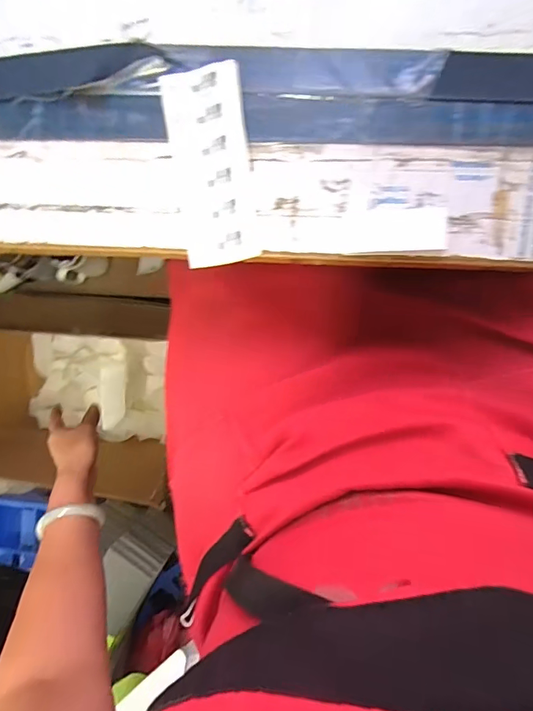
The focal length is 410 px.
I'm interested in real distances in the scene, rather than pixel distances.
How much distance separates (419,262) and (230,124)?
18.7cm

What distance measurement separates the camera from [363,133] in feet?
1.079

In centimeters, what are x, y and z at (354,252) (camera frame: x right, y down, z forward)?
(7.1, -8.4, 33.4)

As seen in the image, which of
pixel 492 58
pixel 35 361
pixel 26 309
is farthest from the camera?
pixel 35 361

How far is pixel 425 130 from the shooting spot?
0.323 metres

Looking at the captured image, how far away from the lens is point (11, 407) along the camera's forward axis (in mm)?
1020

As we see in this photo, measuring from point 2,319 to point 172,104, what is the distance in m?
0.770

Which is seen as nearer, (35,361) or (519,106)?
(519,106)

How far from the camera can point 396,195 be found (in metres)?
0.329

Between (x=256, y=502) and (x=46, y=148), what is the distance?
13.74 inches

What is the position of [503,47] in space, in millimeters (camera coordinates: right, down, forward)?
(182, -236, 314)

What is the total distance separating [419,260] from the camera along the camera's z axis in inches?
12.94

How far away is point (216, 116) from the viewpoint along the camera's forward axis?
1.077 feet

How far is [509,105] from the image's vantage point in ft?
1.044

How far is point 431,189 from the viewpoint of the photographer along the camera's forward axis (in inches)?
12.83

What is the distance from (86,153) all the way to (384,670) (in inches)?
16.25

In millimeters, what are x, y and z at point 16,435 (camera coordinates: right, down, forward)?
(-637, 203, 1045)

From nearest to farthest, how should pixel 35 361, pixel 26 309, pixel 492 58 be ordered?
pixel 492 58 → pixel 26 309 → pixel 35 361

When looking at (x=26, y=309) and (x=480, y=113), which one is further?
(x=26, y=309)

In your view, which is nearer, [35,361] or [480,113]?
[480,113]

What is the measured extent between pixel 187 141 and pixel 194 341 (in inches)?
7.00

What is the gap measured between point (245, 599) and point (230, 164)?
311 millimetres

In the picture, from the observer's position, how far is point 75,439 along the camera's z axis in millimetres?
515
